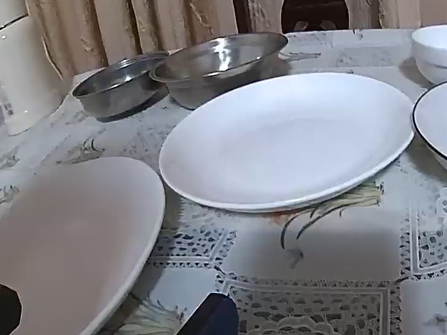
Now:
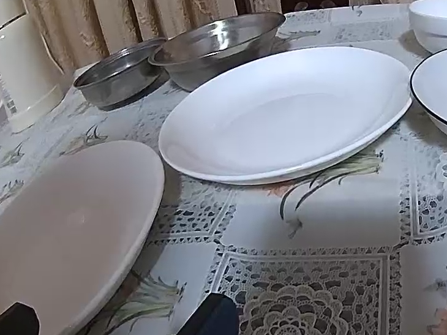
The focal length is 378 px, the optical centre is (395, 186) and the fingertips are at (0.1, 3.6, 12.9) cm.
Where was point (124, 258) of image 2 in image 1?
[126, 276]
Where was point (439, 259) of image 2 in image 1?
[438, 295]
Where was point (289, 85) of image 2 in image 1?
[291, 110]
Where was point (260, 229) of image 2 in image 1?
[261, 258]
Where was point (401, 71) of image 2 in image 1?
[403, 103]
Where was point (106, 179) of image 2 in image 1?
[106, 194]
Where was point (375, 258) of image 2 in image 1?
[375, 292]
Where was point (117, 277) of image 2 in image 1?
[118, 297]
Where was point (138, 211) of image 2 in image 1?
[139, 230]
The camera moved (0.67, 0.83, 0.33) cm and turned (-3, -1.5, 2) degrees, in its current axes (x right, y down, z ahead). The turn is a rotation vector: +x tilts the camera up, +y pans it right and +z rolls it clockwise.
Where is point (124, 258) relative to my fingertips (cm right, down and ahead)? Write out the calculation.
Match in image 1: (126, 276)
Lens distortion: large, but it mostly cancels out here
Corrected for the turn = (126, 276) rotated by (3, 1.5, -2) degrees = (146, 263)
Disparity in x = 146 − 124 = 22 px
Pixels from centre = 146 − 395 = -249 px
Depth = (focal length × move right − pixels from centre × move ahead) / disparity = (378 × 0.67 − (-249) × 0.33) / 22 = (253.26 − (-82.17)) / 22 = 335.43 / 22 = 15.2 cm
Right of the camera ≈ -13.6 cm
Down from the camera ≈ 3.6 cm
Offset = (right, down, depth) − fingertips = (-13.6, 3.6, 15.2) − (0.1, 3.6, 12.9) = (-13.7, 0.0, 2.3) cm
Between the fingers? no
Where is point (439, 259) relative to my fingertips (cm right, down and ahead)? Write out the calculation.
Match in image 1: (438, 295)
Lens distortion: too large to triangulate
Depth ≈ 18.0 cm
Right of the camera = (x − centre x) × depth / focal length = (439 − 395) × 18.0 / 378 = 2.1 cm
Down from the camera = (y − centre y) × depth / focal length = (259 − 186) × 18.0 / 378 = 3.5 cm
Offset = (right, down, depth) − fingertips = (2.1, 3.5, 18.0) − (0.1, 3.6, 12.9) = (2.0, -0.1, 5.1) cm
Between the fingers? no
